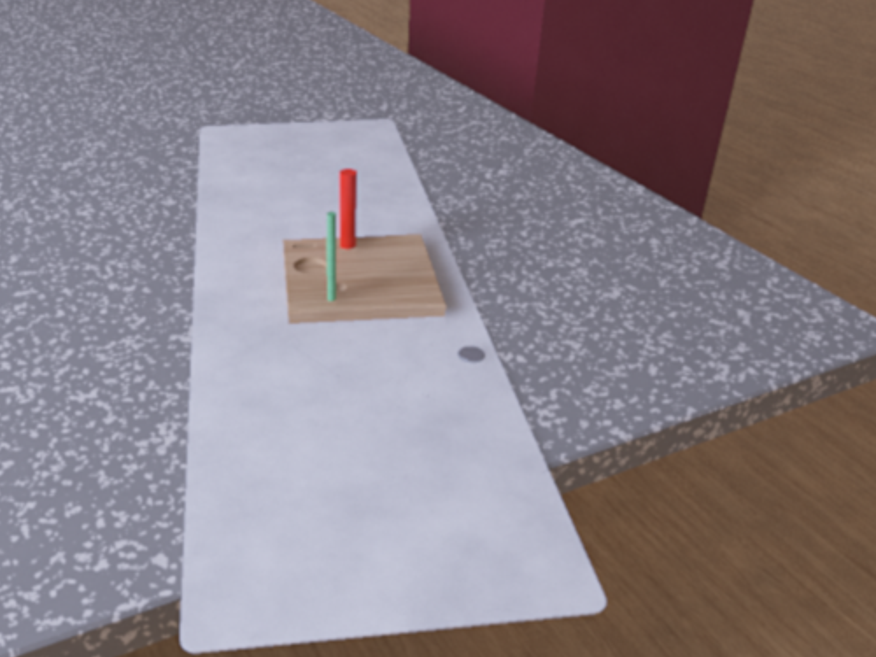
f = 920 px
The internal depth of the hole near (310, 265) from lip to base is 0.5 centimetres.
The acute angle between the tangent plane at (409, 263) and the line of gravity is 90 deg.
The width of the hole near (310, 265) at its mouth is 2.6 centimetres.
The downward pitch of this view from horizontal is 33 deg.
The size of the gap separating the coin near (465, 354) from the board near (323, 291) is 4.2 centimetres.
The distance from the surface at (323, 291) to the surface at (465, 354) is 11.8 centimetres.
